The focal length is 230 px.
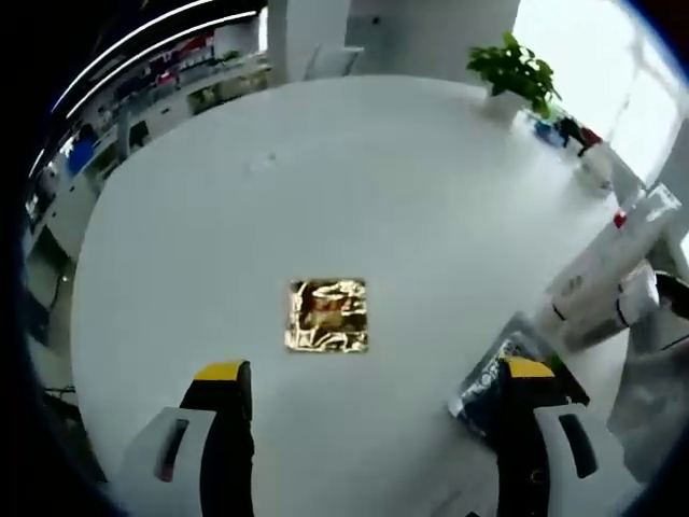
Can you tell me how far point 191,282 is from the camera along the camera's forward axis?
178mm

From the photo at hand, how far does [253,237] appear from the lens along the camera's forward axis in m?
0.214

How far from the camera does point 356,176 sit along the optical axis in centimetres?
28.1

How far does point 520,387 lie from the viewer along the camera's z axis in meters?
0.066

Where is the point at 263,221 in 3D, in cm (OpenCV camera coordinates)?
(-11.3, -4.8, 22.7)

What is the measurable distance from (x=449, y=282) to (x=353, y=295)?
90 mm

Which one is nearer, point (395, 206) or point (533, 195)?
point (395, 206)

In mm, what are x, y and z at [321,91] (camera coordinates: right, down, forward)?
(-144, -544, 549)

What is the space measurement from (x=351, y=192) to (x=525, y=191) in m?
0.313

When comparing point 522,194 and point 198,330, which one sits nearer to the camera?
point 198,330

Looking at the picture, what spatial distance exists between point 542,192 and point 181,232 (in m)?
0.595

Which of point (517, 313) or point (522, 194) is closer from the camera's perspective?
point (517, 313)

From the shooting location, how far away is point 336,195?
0.256 meters

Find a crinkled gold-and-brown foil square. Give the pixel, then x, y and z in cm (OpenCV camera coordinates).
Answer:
[327,315], at (-3.1, 4.0, 17.7)

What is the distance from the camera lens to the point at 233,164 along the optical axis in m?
0.291

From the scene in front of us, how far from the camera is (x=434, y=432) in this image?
130 mm

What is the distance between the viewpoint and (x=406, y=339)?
0.171m

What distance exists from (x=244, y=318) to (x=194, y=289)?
0.231 ft
